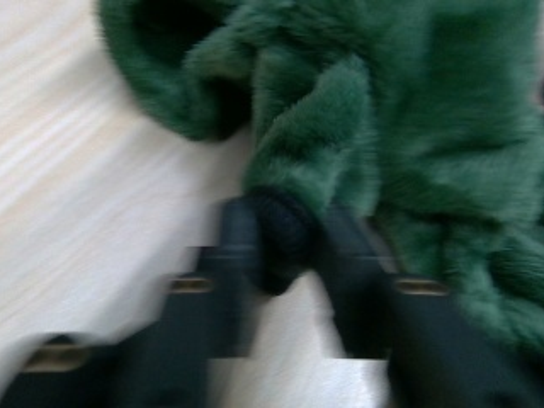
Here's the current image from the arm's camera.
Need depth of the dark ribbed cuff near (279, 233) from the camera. 3.6 inches
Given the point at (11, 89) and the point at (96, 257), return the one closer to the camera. the point at (96, 257)
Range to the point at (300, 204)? 3.7 inches
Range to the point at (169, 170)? 5.7 inches
